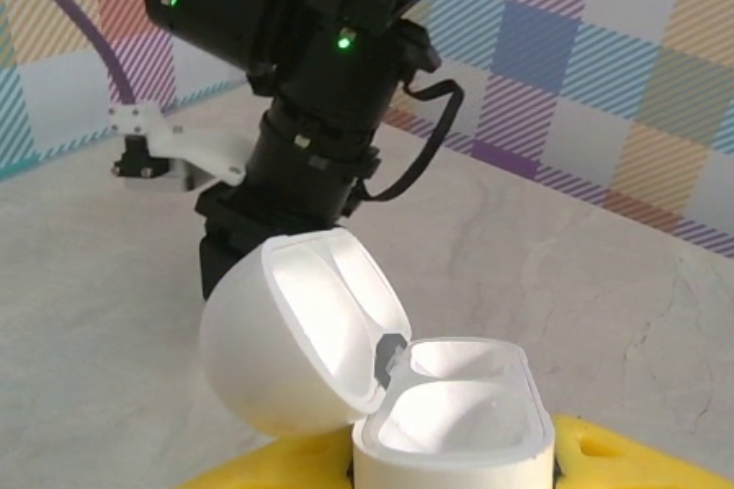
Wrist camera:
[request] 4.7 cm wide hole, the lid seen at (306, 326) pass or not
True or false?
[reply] true
